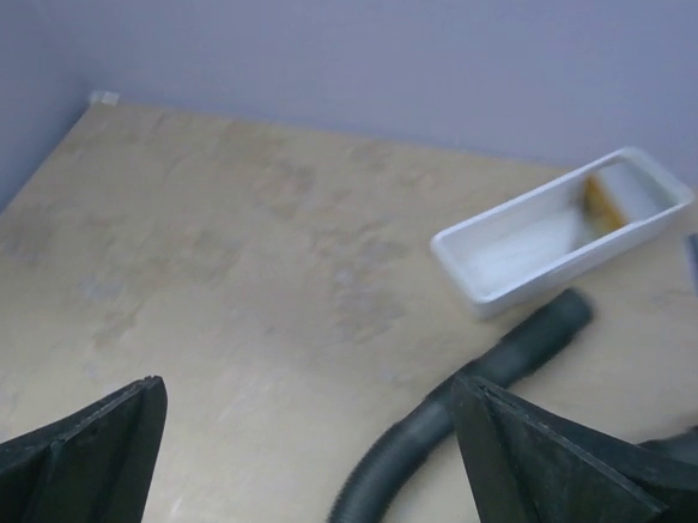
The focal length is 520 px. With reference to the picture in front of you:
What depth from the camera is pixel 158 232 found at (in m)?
0.70

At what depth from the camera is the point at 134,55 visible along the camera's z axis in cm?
78.6

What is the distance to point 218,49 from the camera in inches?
28.42

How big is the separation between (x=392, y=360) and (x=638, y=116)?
1.286 ft

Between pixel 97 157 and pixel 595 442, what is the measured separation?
0.85 m

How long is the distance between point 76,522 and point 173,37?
2.521 feet

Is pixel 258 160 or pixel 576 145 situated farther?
pixel 258 160

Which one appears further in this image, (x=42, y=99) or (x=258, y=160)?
(x=42, y=99)

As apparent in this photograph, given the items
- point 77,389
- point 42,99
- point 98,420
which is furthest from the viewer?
point 42,99

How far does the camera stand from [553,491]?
0.09m

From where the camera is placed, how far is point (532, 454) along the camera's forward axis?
98 millimetres

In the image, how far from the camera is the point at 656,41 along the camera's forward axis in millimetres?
536

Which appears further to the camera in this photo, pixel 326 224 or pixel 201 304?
pixel 326 224

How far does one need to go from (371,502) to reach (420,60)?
0.49 meters

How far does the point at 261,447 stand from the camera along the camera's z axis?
1.714ft

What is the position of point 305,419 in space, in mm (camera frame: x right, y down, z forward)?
(-46, 165, 536)

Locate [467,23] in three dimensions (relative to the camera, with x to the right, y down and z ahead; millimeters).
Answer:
(128, -259, 580)

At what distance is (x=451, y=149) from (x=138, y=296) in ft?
1.52

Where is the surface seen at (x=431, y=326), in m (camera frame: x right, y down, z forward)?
(0.091, 0.073, 0.587)

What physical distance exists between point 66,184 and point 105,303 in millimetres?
247

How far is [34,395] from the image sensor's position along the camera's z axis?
0.57 meters

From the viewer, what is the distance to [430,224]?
2.191 feet

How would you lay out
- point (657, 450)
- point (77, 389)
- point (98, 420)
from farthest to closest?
point (77, 389)
point (657, 450)
point (98, 420)
